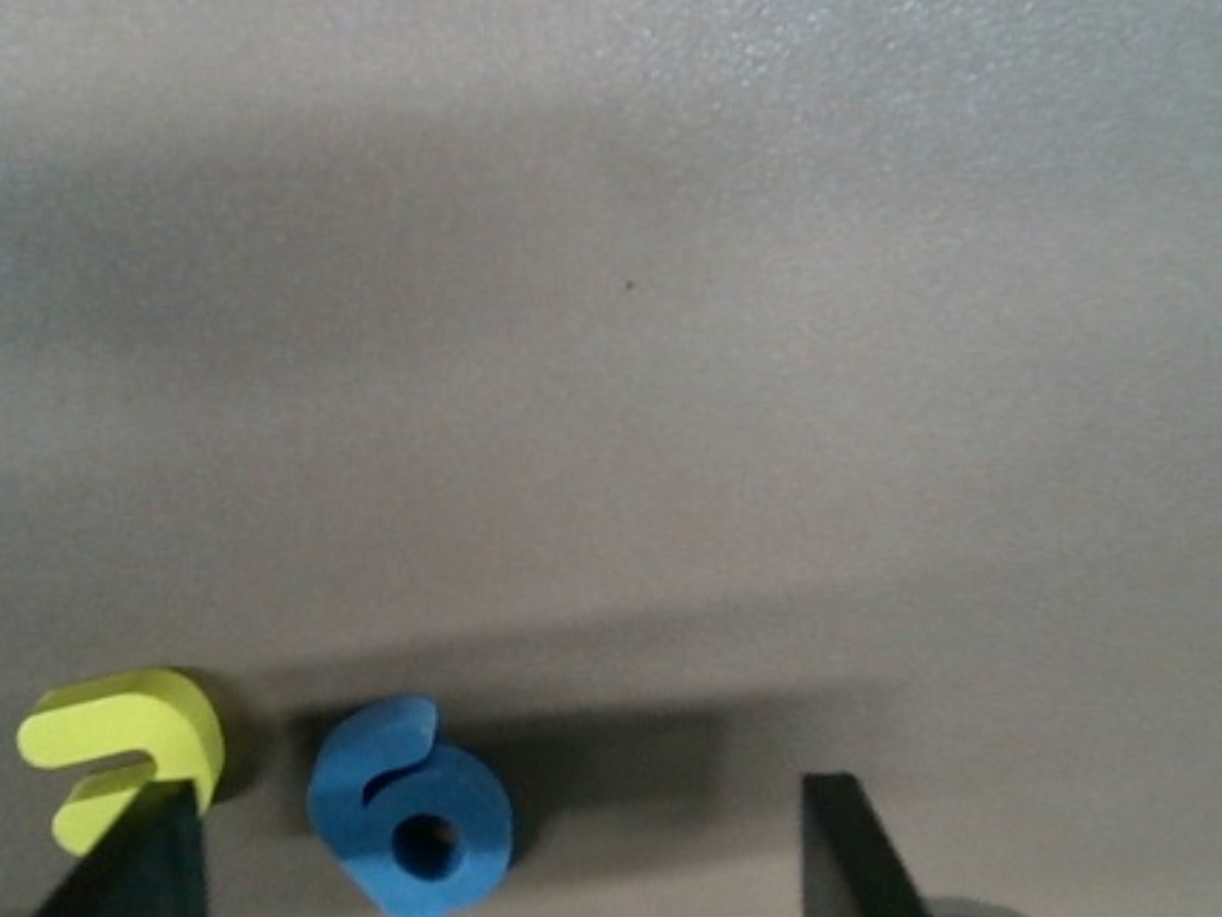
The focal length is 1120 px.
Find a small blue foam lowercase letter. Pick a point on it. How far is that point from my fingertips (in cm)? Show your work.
Where the fingertips would meet: pixel (503, 800), depth ~ 16.4 cm
Small blue foam lowercase letter: pixel (413, 811), depth ~ 15.9 cm
Forward = object depth - fingertip depth = 15.9 - 16.4 = -0.5 cm
Right of the fingertips ~ -1.3 cm
Down from the fingertips ~ 0.0 cm
Straight-line distance = sqrt(forward**2 + right**2 + down**2) = sqrt((-0.5)**2 + (-1.3)**2 + 0.0**2) = 1.4 cm
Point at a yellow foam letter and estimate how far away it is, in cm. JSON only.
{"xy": [177, 725], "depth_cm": 15.3}
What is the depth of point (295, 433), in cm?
15.1
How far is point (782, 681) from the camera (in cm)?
16.6
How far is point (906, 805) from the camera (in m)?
0.17
